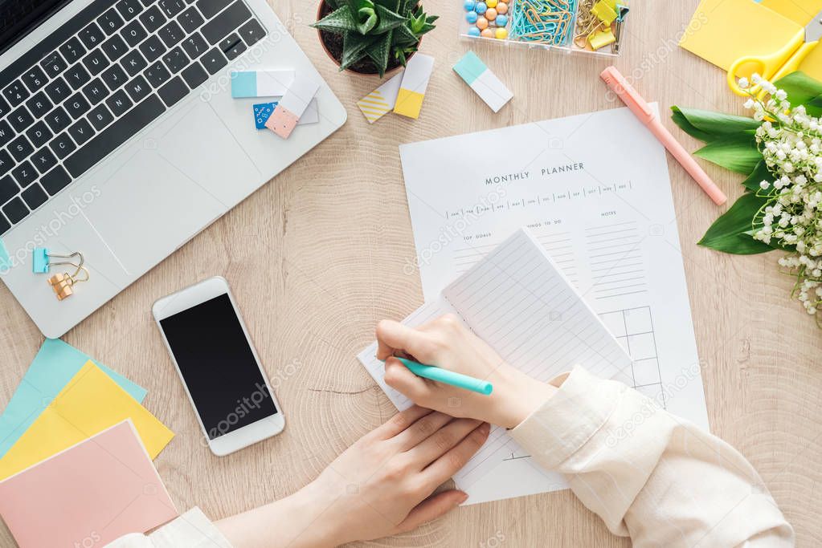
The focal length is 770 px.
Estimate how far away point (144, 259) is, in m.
0.62
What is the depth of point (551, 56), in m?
0.63
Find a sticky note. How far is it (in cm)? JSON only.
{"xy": [260, 83], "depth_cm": 60.6}
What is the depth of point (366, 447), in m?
0.63
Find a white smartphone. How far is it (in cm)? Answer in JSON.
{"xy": [218, 365], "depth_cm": 62.7}
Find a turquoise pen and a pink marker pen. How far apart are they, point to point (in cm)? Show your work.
Turquoise pen: pixel (448, 376), depth ≈ 58.5 cm
Pink marker pen: pixel (660, 132), depth ≈ 62.5 cm
Gap across the image ≈ 26.1 cm
Depth gap = 62.5 - 58.5 = 4.0 cm
Total distance = √(gap across the image² + depth gap²) = √(26.1² + 4.0²) = 26.4 cm
